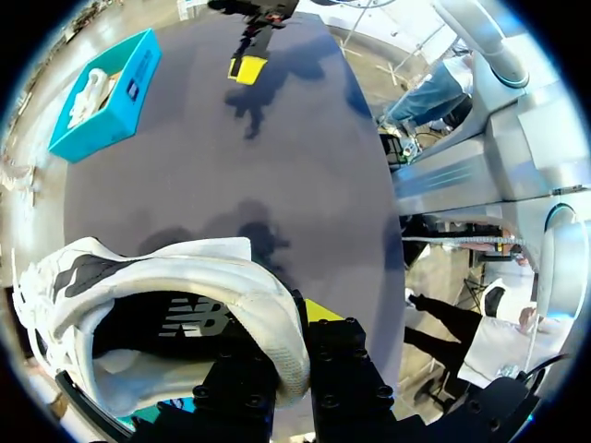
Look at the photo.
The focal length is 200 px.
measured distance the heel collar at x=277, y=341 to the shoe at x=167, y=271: 5.4cm.
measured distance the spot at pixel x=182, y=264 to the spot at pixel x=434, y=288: 199.8cm.
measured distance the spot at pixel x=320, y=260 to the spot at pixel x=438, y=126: 213.1cm.
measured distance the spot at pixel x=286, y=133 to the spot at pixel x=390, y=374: 77.0cm.
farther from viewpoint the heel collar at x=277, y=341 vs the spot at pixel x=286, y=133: The spot at pixel x=286, y=133.
